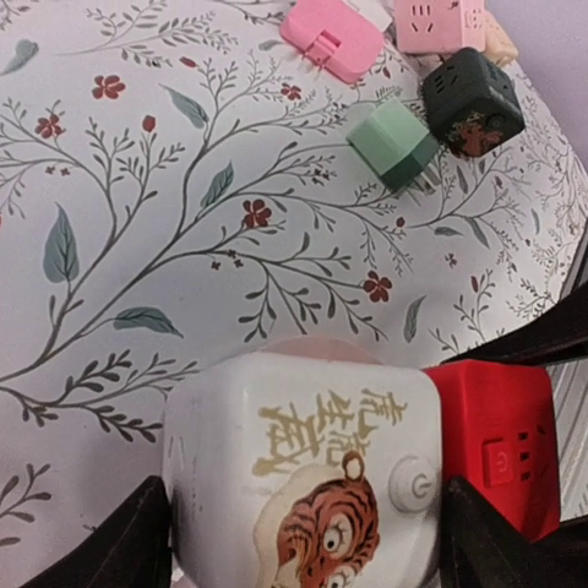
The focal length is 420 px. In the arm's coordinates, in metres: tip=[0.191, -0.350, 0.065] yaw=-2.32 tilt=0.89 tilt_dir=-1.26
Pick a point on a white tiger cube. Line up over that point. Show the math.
White tiger cube: at (303, 462)
Going straight down, the gripper lands at: (305, 504)
Error right in the picture ≈ -0.014 m
Error up in the picture ≈ 0.013 m
Picture right, in the arm's axes = (cos(yaw), sin(yaw)) = (cos(-2.32), sin(-2.32)) = (-0.681, -0.732)
Picture up, in the arm's axes = (-sin(yaw), cos(yaw)) = (0.732, -0.681)
Move = error right * picture right + error up * picture up = -0.014 * (-0.681, -0.732) + 0.013 * (0.732, -0.681) = (0.019, 0.001) m
New position = tip + move = (0.191, -0.350) + (0.019, 0.001) = (0.210, -0.349) m
Length of the move = sqrt(0.019^2 + 0.001^2) = 0.019 m
Already lined up (within 0.02 m)? 0.019 < 0.02, so yes
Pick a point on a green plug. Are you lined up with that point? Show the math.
Green plug: at (393, 141)
Going straight down, the gripper lands at: (305, 504)
Error right in the picture ≈ 0.083 m
Error up in the picture ≈ 0.168 m
Picture right, in the arm's axes = (cos(yaw), sin(yaw)) = (cos(-2.32), sin(-2.32)) = (-0.681, -0.732)
Picture up, in the arm's axes = (-sin(yaw), cos(yaw)) = (0.732, -0.681)
Move = error right * picture right + error up * picture up = 0.083 * (-0.681, -0.732) + 0.168 * (0.732, -0.681) = (0.066, -0.175) m
New position = tip + move = (0.191, -0.350) + (0.066, -0.175) = (0.257, -0.525) m
Length of the move = sqrt(0.066^2 + (-0.175)^2) = 0.187 m
Lined up (within 0.02 m)? 0.187 >= 0.02, so no
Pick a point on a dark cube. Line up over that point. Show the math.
Dark cube: at (474, 115)
Going straight down, the gripper lands at: (305, 504)
Error right in the picture ≈ 0.154 m
Error up in the picture ≈ 0.216 m
Picture right, in the arm's axes = (cos(yaw), sin(yaw)) = (cos(-2.32), sin(-2.32)) = (-0.681, -0.732)
Picture up, in the arm's axes = (-sin(yaw), cos(yaw)) = (0.732, -0.681)
Move = error right * picture right + error up * picture up = 0.154 * (-0.681, -0.732) + 0.216 * (0.732, -0.681) = (0.053, -0.260) m
New position = tip + move = (0.191, -0.350) + (0.053, -0.260) = (0.244, -0.610) m
Length of the move = sqrt(0.053^2 + (-0.260)^2) = 0.265 m
Already lined up (within 0.02 m)? 0.265 >= 0.02, so no
